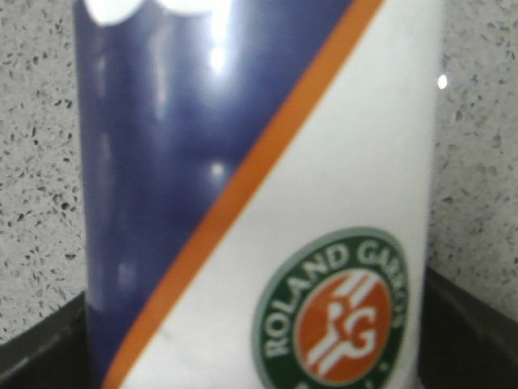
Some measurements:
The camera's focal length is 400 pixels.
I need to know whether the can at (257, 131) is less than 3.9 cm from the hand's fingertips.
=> no
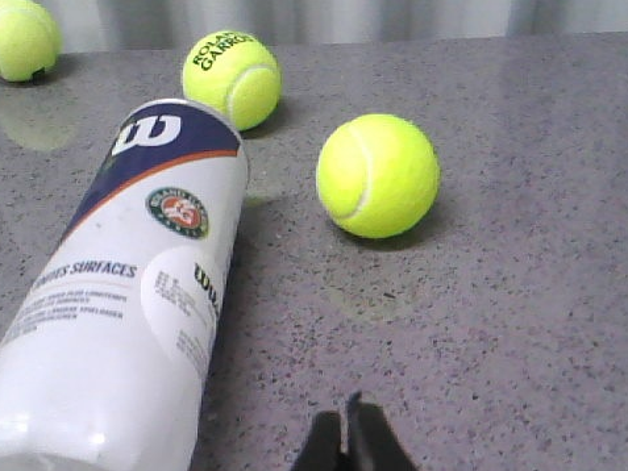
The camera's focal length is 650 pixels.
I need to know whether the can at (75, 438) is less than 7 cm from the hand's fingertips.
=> no
